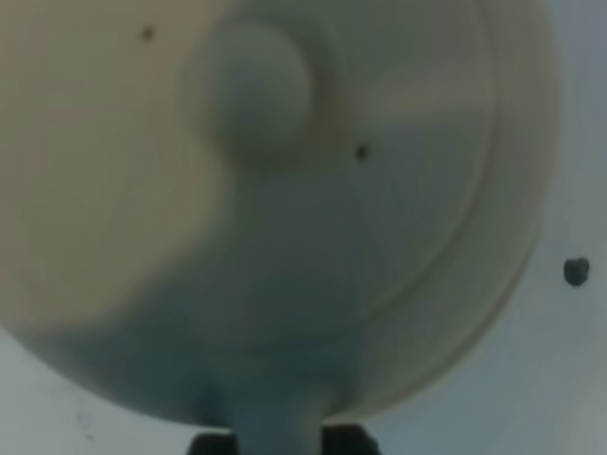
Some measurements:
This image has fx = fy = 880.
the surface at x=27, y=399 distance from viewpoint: 7.8 inches
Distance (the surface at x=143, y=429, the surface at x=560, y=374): 4.5 inches
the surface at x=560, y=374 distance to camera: 9.7 inches
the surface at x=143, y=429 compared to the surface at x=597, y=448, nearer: The surface at x=143, y=429
